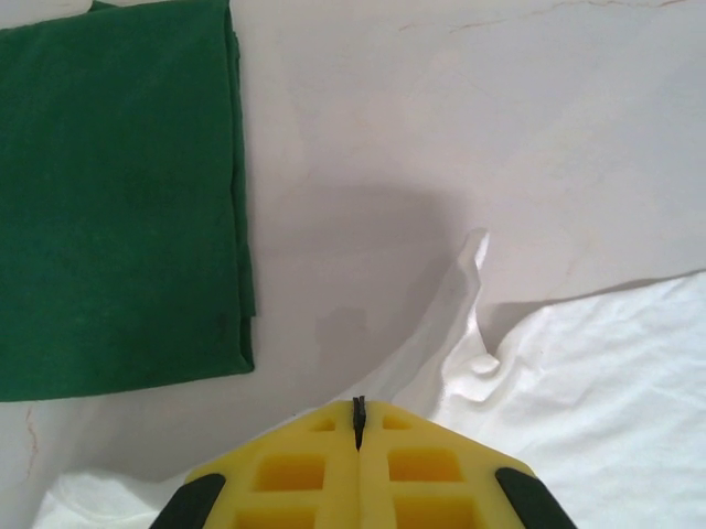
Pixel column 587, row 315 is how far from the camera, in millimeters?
Around 255 mm.
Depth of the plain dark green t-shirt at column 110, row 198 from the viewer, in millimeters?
Around 232 mm.
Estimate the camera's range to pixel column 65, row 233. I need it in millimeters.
Around 228 mm.
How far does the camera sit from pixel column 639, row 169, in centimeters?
Around 27.1 cm.
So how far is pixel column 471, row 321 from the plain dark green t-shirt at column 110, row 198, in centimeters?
Around 20.5 cm.
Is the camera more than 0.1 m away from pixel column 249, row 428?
Yes.
